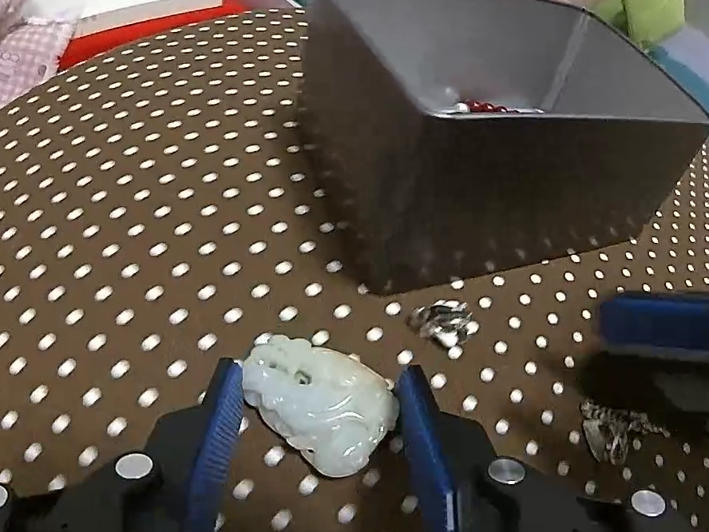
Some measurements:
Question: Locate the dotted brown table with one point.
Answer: (40, 299)

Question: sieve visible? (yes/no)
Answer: No

